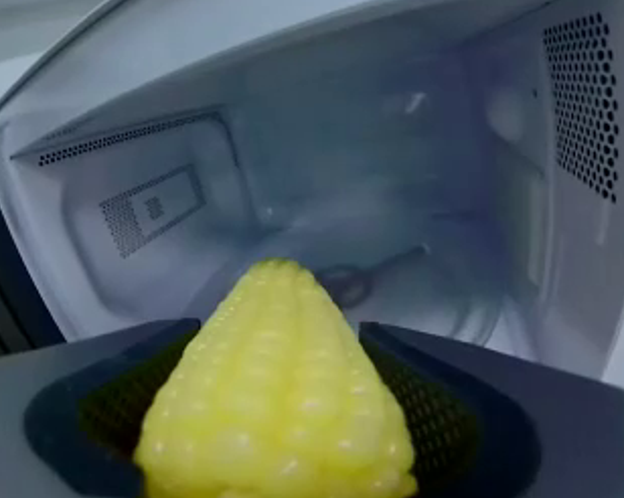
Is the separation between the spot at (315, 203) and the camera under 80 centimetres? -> Yes
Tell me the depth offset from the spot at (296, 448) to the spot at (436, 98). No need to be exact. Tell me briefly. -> It's 21 centimetres deeper.
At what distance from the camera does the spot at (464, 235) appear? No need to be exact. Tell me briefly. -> It's roughly 27 centimetres from the lens.
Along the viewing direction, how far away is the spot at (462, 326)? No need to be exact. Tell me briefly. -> 19 centimetres or so.
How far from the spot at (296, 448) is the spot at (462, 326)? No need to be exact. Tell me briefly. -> approx 16 centimetres
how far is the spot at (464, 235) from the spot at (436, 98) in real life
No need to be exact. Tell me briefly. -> About 14 centimetres, straight-line.
